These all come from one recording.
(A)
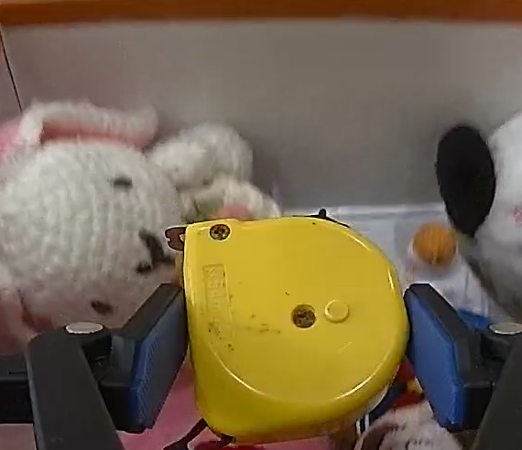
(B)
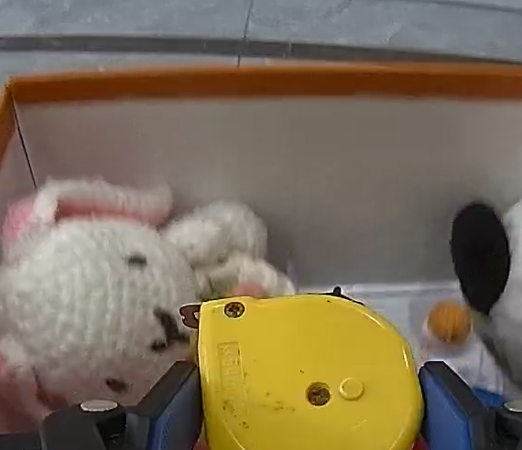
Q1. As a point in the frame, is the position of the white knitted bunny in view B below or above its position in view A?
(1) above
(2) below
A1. (2) below

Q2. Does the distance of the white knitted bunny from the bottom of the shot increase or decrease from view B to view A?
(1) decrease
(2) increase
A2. (2) increase

